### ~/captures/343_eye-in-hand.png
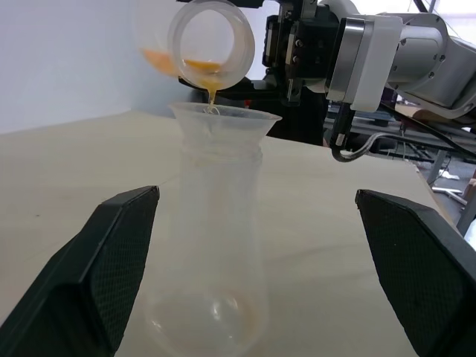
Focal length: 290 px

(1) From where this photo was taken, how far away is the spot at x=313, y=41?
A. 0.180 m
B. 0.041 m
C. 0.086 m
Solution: A
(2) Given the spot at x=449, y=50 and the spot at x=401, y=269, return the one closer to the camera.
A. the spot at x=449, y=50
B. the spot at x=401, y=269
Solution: B
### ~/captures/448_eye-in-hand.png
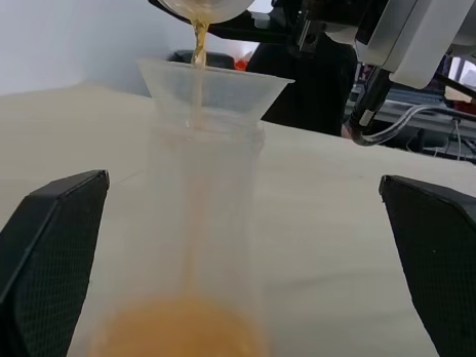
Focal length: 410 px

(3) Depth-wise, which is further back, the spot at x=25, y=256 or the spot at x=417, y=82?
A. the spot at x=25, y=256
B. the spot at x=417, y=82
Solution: B
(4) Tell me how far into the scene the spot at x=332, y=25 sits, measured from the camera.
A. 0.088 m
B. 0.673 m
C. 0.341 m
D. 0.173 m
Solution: D
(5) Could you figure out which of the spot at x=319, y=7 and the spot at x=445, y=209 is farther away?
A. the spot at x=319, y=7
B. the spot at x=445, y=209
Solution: A
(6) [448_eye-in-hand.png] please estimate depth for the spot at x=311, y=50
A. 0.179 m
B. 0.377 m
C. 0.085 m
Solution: A
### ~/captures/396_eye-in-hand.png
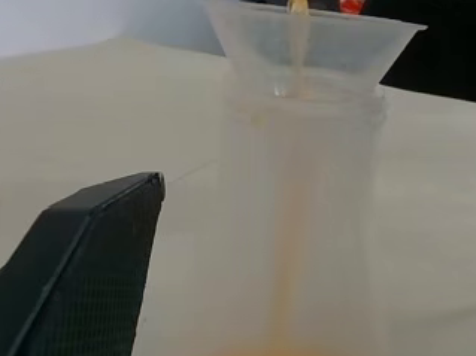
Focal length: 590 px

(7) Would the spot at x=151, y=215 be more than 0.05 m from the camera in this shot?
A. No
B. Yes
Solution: B
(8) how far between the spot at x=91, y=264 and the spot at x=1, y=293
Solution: 0.011 m
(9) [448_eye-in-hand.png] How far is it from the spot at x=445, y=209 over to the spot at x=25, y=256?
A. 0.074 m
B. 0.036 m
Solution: A
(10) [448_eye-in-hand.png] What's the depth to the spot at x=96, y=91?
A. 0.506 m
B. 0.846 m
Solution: B
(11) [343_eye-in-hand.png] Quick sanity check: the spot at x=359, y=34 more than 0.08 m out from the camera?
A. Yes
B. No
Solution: A
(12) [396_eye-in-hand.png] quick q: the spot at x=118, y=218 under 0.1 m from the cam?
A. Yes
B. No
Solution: A
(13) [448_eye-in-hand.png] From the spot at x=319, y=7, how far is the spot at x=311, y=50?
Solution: 0.021 m
